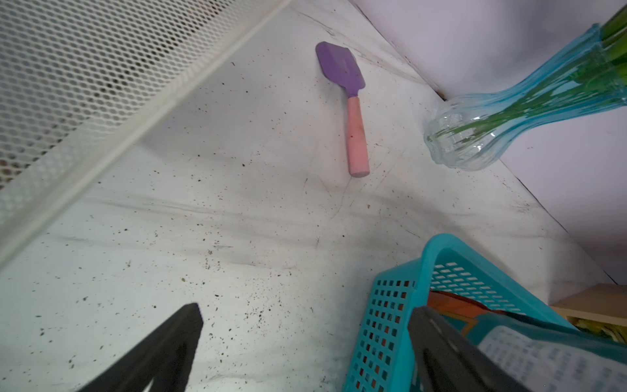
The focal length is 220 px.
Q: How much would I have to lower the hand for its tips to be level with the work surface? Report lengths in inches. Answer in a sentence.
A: I'd estimate 6.0 inches.
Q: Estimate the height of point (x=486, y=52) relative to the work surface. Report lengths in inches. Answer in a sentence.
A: It's 3.6 inches up.
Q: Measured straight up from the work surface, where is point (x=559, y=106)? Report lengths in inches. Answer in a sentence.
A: It's 6.1 inches up.
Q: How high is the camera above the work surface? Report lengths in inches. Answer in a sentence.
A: It's 9.8 inches up.
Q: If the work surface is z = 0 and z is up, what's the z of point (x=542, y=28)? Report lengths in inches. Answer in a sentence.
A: Its height is 5.9 inches.
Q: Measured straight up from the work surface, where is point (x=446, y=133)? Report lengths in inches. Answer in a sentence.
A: Its height is 1.7 inches.
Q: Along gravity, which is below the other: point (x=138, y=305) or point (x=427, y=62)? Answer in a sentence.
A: Point (x=138, y=305) is lower.
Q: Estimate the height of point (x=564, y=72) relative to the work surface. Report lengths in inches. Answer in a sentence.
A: It's 6.7 inches up.
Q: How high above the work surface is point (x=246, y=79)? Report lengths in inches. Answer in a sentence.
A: Its height is 0.0 inches.
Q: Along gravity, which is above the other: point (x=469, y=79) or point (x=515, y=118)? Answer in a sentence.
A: It's point (x=515, y=118).
